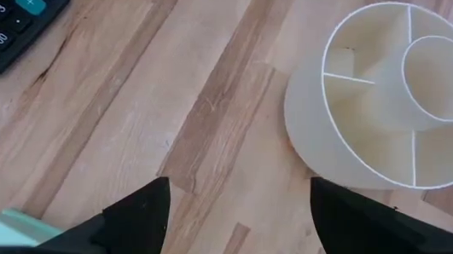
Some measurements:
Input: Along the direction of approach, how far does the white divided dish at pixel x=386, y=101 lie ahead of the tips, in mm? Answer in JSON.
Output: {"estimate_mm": 100}
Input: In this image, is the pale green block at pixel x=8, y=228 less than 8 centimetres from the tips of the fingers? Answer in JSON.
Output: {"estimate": false}
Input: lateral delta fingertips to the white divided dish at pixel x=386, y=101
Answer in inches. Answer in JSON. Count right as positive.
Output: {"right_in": 4}
